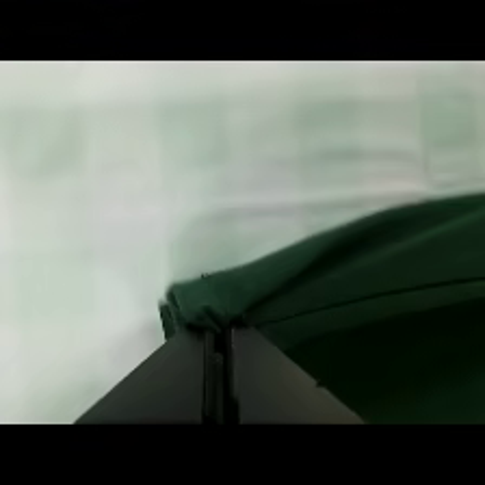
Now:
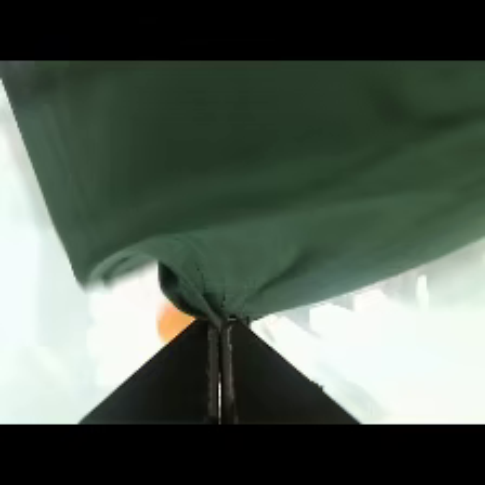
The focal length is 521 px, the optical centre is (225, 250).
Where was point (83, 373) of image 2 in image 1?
out of view
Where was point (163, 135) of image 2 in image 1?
out of view
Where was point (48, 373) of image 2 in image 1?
out of view
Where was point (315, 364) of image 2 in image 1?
out of view
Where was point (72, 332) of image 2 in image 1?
out of view
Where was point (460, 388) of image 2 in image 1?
out of view
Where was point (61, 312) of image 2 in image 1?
out of view
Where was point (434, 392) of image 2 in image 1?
out of view
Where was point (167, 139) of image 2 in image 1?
out of view
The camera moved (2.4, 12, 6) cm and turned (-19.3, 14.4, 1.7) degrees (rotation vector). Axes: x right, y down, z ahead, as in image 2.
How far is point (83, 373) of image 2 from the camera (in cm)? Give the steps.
Same point in image 1: out of view, so can't triangulate
Depth by eye ≈ 29.4 cm
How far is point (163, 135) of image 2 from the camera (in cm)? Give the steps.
Same point in image 1: out of view, so can't triangulate
Depth by eye ≈ 27.4 cm
